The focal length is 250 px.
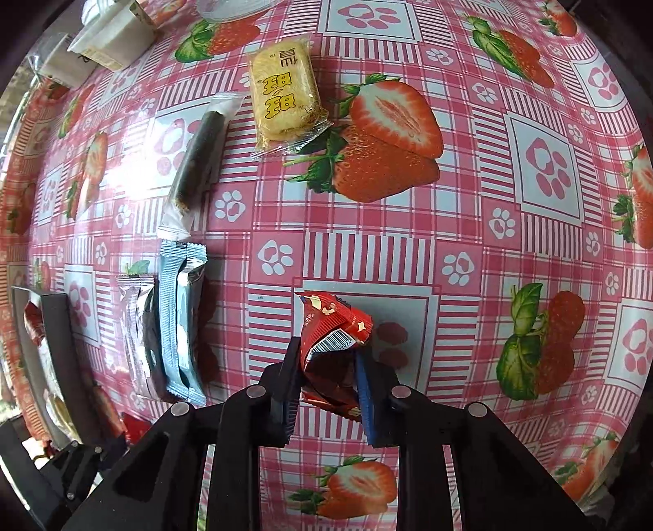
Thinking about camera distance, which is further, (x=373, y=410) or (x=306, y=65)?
(x=306, y=65)

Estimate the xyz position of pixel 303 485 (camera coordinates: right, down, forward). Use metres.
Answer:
(-0.017, 0.160, 0.143)

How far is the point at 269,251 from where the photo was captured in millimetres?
131

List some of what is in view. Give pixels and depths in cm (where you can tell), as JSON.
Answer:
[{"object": "barcode", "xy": [332, 335], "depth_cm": 9.9}, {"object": "clear wrapper", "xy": [200, 159]}, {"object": "yellow cracker pack", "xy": [285, 94], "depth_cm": 10.6}]

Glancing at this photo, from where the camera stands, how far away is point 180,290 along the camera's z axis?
0.125m

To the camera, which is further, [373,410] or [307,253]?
[307,253]

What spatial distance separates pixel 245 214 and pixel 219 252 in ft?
0.086

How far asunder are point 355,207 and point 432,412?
99mm

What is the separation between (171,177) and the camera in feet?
0.430

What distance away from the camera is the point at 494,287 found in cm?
12.0

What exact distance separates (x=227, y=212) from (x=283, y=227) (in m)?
0.034

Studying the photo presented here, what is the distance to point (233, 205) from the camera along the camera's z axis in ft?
0.426

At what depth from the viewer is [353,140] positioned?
12.1cm

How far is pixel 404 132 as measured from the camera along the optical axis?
117 mm

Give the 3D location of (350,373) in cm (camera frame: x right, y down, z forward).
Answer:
(1.1, 4.1, 10.2)

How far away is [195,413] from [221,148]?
0.138 metres

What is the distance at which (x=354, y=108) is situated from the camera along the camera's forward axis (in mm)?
119

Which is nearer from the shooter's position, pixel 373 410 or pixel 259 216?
pixel 373 410
